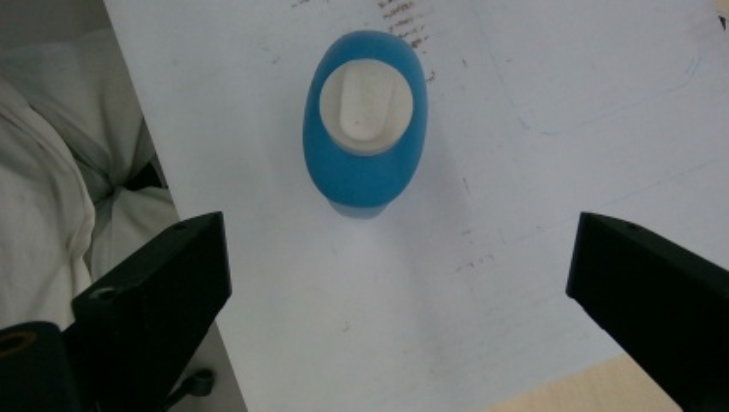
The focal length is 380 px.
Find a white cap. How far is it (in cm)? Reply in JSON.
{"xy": [365, 98], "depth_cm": 12.0}
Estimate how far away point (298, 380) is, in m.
0.31
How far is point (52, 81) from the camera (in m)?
0.44
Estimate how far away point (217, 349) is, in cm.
91.6
